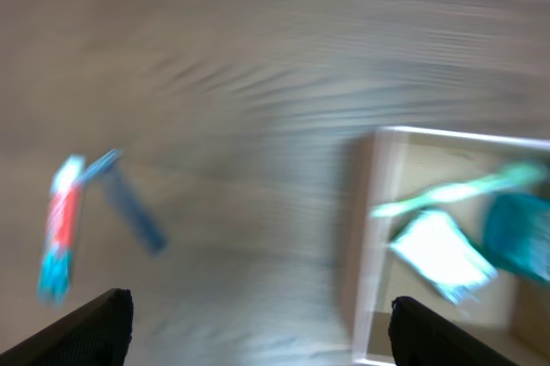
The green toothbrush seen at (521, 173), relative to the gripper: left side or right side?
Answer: right
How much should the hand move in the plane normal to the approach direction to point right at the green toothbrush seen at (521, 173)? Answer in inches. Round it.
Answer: right by 11 inches; down by 3 inches
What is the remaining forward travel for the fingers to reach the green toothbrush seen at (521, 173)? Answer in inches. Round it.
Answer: 10 inches
